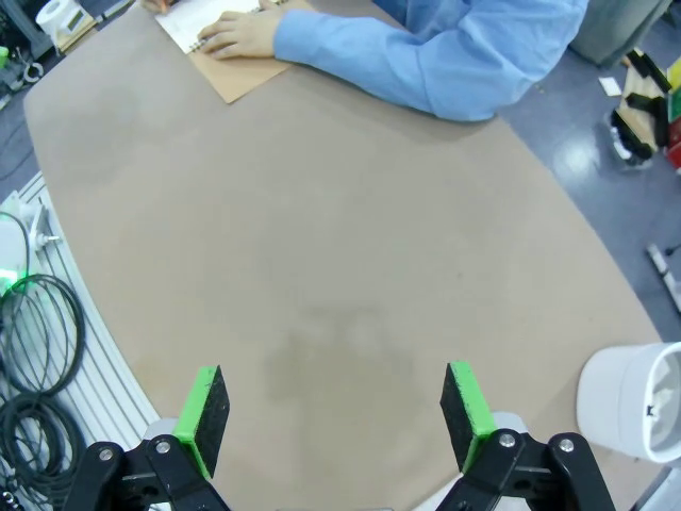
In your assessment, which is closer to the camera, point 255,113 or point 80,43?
point 255,113

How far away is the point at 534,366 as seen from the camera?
42.2 centimetres

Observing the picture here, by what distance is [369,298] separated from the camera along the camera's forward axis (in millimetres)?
439

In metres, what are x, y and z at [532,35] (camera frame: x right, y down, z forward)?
(0.233, -0.276, 0.371)

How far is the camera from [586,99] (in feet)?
4.97

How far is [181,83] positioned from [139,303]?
1.069 ft

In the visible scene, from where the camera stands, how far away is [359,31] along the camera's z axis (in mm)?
441

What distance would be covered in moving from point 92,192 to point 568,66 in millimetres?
2080

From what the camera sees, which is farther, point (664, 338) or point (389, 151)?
point (664, 338)

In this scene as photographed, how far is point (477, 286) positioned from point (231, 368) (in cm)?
30.4

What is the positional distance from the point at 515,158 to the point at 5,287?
0.90 m

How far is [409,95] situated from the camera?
0.45 metres

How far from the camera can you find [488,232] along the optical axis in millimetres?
456

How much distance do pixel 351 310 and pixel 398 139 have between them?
0.742 feet

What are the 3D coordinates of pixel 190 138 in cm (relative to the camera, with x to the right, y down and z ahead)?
(-20.3, -16.9, 48.2)

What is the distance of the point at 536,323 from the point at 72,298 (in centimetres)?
71.8

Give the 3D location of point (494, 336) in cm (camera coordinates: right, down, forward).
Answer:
(18.3, 8.7, 43.0)

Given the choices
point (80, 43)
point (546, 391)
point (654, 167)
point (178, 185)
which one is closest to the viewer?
point (546, 391)

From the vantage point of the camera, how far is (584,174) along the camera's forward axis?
143.4 cm

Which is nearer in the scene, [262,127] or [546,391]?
[546,391]

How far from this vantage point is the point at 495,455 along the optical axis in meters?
0.08

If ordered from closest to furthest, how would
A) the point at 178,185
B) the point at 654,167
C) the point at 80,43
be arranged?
the point at 178,185 < the point at 80,43 < the point at 654,167

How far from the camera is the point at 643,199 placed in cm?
141.7
